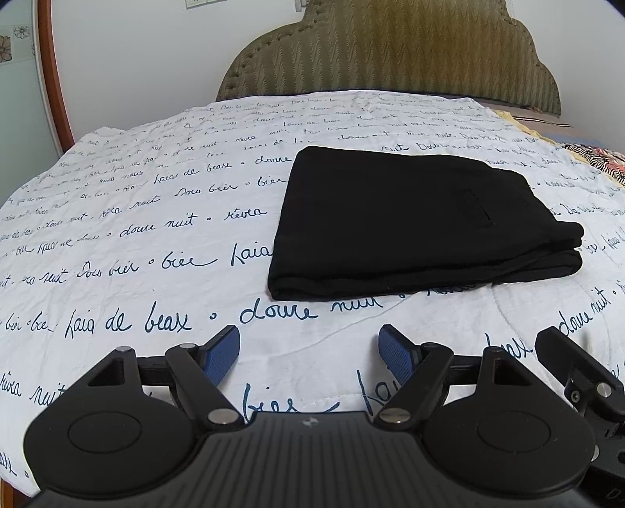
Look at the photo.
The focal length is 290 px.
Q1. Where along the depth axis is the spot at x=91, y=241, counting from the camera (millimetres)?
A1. It's roughly 263 mm from the lens.

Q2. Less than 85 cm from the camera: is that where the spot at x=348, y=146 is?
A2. yes

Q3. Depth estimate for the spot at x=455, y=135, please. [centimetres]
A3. Depth: 51.9 cm.

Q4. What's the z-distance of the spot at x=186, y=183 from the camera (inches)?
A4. About 14.0 in from the camera.

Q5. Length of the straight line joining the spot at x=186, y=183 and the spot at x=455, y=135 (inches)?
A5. ~20.5 in

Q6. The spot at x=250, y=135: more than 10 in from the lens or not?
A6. yes

